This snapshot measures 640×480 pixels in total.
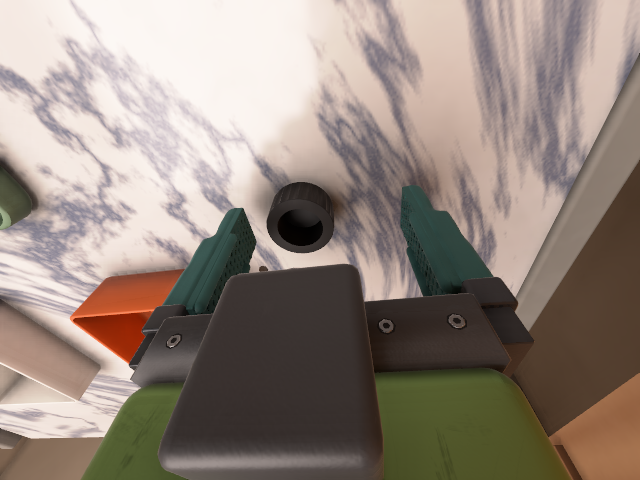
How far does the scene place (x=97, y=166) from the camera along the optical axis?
0.166 meters

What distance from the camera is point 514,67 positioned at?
0.418 feet

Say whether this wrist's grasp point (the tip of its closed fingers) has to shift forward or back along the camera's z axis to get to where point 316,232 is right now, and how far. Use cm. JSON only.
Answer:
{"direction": "forward", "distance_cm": 2.2}

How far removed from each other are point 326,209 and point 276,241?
4.2cm

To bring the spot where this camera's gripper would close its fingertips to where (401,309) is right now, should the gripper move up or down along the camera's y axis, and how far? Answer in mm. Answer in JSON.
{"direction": "down", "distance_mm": 34}

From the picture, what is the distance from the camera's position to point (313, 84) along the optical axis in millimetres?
134

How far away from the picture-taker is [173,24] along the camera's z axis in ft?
0.393

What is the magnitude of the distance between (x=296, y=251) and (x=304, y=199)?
1.67 inches

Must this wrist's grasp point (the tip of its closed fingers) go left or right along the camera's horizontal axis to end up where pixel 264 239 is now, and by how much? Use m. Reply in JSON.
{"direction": "left", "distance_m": 0.047}

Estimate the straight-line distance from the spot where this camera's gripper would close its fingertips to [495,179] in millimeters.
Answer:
117

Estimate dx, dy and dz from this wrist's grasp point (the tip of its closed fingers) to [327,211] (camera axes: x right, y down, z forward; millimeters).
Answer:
(3, -3, 0)

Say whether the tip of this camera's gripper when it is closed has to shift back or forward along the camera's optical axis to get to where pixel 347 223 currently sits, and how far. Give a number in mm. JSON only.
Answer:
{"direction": "forward", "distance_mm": 33}

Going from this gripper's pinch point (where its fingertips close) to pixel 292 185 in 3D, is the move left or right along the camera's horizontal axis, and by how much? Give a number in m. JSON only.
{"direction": "left", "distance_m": 0.020}

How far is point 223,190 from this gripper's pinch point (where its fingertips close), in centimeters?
7.4

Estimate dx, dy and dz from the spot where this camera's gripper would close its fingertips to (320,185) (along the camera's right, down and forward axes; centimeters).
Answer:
(-0.2, -2.2, 1.3)

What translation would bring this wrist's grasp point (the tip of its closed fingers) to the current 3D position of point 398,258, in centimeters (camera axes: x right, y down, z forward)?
(6.4, 3.0, 5.4)

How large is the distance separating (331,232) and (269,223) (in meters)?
0.041

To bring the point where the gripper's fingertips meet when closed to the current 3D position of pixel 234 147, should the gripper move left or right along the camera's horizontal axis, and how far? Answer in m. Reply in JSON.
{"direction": "left", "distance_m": 0.055}

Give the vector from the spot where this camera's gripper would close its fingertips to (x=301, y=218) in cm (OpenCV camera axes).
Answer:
(-1.6, -0.1, 2.8)

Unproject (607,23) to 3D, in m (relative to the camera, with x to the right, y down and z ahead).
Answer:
(0.133, -0.100, 0.116)
